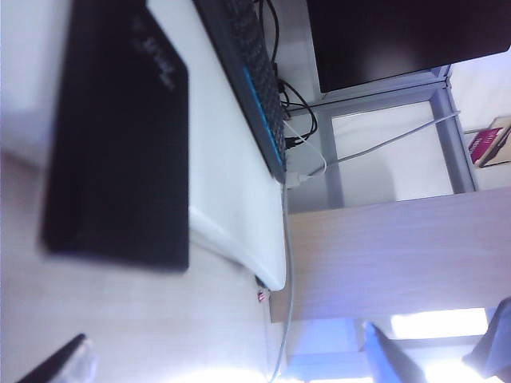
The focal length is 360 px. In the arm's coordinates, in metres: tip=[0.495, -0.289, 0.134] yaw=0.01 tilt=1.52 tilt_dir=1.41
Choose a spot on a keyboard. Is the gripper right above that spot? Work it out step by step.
Keyboard: at (229, 20)
Going straight down, the gripper lands: left of the picture
Offset right in the picture ~ -0.016 m, ignoring height (the point only appears right of the landing spot because of the viewpoint)
Offset up in the picture ~ 0.264 m
Picture right, in the arm's axes = (cos(yaw), sin(yaw)) = (cos(0.01), sin(0.01)) = (1.000, 0.010)
Picture up, in the arm's axes = (-sin(yaw), cos(yaw)) = (-0.010, 1.000)
Move = offset right * picture right + offset up * picture up = -0.016 * (1.000, 0.010) + 0.264 * (-0.010, 1.000) = (-0.019, 0.264) m
Target = tip + move = (0.495, -0.289) + (-0.019, 0.264) = (0.476, -0.025) m
Distance to move = sqrt((-0.019)**2 + 0.264**2) = 0.265 m
Lined up (within 0.02 m)? 0.265 >= 0.02, so no
